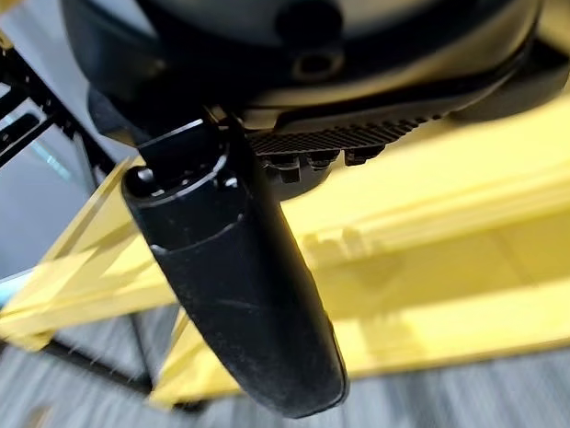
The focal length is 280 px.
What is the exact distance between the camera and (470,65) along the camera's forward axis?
0.05m

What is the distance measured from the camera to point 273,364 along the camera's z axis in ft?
0.28

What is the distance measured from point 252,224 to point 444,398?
0.76 metres

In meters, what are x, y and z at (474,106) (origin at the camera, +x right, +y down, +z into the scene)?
(0.221, -0.125, 0.326)

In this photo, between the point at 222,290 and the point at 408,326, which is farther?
the point at 408,326

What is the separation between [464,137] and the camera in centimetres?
34.0

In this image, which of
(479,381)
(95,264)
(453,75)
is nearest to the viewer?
(453,75)

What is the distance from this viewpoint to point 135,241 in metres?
0.47

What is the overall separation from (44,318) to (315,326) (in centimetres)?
53.6

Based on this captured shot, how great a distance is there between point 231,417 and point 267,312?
85.5 cm

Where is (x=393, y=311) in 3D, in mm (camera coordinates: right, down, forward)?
(235, 210, 590)

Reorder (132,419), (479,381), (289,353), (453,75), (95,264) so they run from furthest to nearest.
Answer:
(132,419) > (479,381) > (95,264) > (289,353) > (453,75)

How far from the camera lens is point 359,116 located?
66 millimetres

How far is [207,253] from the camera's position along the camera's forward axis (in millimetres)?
66

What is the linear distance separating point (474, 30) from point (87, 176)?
2.812 feet

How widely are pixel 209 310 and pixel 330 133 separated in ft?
0.19

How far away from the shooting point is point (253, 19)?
0.04m

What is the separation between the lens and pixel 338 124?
0.07m

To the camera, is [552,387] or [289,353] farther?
[552,387]

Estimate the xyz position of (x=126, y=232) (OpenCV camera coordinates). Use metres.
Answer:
(-0.283, 0.033, 0.502)

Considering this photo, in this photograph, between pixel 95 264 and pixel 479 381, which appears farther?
pixel 479 381

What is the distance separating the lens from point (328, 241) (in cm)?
32.6

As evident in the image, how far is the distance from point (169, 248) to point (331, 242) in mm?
274
